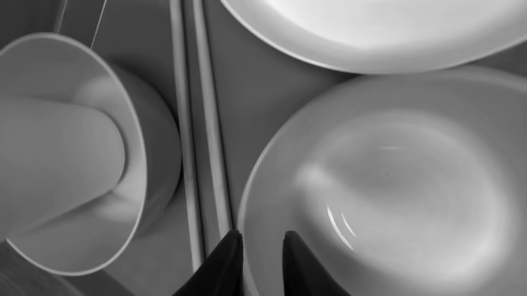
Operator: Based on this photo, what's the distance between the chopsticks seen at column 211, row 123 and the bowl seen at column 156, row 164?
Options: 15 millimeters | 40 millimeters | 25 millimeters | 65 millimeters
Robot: 40 millimeters
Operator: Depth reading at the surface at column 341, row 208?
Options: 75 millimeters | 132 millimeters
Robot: 132 millimeters
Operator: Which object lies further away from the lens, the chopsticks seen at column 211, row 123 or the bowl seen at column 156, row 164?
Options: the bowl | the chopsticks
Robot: the chopsticks
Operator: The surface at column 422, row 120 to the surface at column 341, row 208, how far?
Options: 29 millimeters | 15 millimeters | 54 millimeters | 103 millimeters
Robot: 54 millimeters
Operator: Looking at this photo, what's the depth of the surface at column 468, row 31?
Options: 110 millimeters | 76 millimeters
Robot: 110 millimeters
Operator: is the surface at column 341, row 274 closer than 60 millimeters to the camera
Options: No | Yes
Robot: No
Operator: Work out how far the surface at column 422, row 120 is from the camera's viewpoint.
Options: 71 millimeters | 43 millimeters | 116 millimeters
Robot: 116 millimeters
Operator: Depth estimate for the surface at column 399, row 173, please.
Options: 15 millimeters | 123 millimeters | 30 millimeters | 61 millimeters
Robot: 123 millimeters
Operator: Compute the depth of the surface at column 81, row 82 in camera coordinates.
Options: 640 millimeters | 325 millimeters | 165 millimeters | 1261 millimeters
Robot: 165 millimeters
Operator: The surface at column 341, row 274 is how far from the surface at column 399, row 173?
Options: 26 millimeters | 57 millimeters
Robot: 57 millimeters
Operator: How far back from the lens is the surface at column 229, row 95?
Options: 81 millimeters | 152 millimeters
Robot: 152 millimeters
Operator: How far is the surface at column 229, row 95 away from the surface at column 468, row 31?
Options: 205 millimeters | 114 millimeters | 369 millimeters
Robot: 114 millimeters
